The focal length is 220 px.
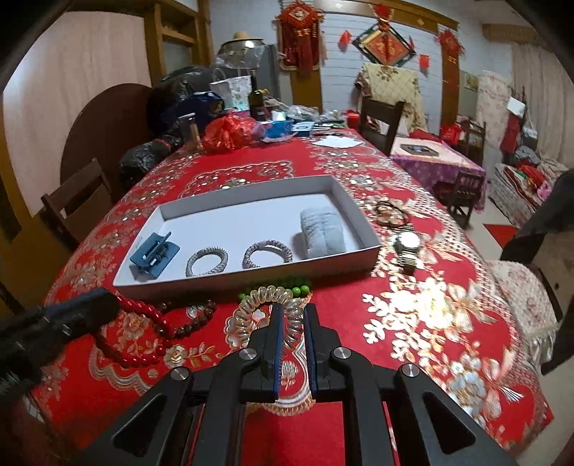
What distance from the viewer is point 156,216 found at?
364 millimetres

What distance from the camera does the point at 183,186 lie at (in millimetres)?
522

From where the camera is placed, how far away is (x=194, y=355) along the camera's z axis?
0.622 ft

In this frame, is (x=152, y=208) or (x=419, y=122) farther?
(x=419, y=122)

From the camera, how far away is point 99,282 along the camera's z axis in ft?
0.913

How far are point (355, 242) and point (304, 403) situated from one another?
0.210m

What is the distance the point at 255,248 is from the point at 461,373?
11.09 inches

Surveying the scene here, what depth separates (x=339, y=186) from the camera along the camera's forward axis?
0.351m

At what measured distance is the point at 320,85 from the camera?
2090mm

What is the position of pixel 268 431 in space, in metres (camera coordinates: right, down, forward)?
(-0.016, 0.139, 0.134)

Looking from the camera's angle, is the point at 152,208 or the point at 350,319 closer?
the point at 350,319

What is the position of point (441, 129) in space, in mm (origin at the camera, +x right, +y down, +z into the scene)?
(2192, -1820, 2236)

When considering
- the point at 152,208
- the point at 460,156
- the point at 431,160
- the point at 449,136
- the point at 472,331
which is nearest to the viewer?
the point at 472,331

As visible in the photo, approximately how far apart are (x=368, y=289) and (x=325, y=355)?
0.169 meters

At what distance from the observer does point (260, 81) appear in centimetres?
153.2

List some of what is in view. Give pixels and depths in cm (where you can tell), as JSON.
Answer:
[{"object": "clear spiral hair tie", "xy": [267, 308]}, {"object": "wristwatch", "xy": [407, 247], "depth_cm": 25.7}]

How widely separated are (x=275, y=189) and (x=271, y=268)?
0.696ft

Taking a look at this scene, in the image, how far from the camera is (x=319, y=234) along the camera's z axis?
25.3 cm
